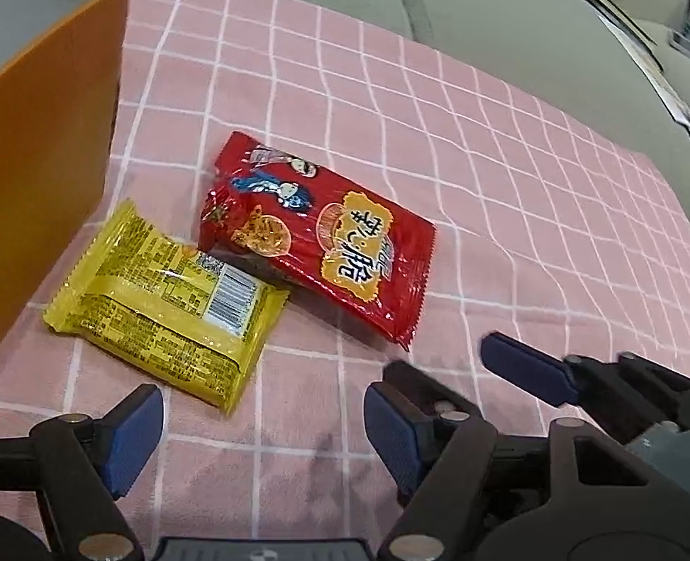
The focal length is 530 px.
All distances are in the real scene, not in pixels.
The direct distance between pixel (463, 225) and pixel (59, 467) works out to 29 cm.
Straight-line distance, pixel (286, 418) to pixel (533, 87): 47 cm.
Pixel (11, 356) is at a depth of 18 cm.
